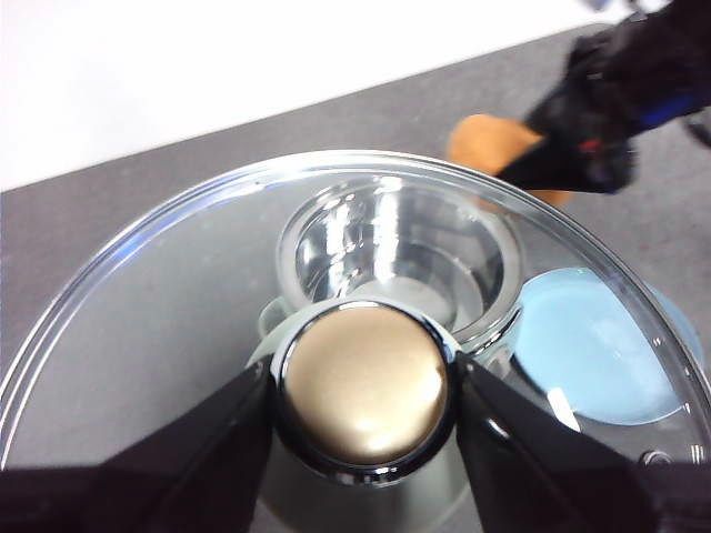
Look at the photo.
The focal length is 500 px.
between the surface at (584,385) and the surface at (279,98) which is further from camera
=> the surface at (279,98)
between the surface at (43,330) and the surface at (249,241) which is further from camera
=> the surface at (249,241)
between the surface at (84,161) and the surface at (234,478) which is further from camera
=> the surface at (84,161)
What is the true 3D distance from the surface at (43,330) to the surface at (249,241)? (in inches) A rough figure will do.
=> 17 inches
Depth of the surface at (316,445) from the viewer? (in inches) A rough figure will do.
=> 4 inches
